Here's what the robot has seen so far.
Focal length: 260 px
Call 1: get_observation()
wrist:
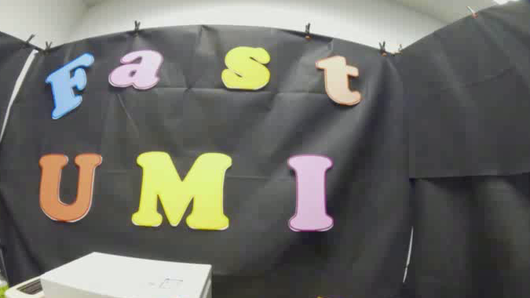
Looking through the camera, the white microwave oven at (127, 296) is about 15 in away.
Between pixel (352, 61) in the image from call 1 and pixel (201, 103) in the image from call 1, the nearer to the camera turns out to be pixel (201, 103) in the image from call 1.
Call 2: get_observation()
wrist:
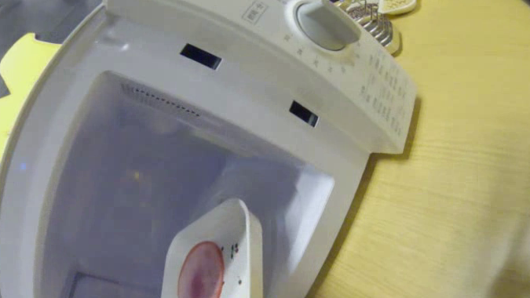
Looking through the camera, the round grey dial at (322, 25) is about 5 in away.
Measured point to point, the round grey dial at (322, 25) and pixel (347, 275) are 8 in apart.
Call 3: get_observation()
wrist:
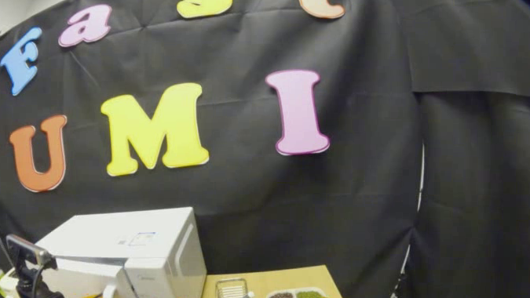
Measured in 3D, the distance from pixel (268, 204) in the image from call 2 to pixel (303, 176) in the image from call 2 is 2 in.
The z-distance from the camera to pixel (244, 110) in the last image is 31 in.
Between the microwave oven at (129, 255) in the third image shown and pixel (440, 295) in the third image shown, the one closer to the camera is the microwave oven at (129, 255) in the third image shown.
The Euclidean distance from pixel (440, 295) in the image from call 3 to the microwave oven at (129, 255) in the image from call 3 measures 40 in.
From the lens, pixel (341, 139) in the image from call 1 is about 38 in away.
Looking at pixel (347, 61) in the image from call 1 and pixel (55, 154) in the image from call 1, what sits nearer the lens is pixel (55, 154) in the image from call 1.
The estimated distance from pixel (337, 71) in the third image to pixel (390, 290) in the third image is 40 in.
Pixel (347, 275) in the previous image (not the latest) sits 7 in from the camera.
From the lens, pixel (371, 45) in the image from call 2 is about 6 in away.
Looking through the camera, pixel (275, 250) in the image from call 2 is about 7 in away.
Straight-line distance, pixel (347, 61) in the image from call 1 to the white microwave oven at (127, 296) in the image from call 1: 51 in.
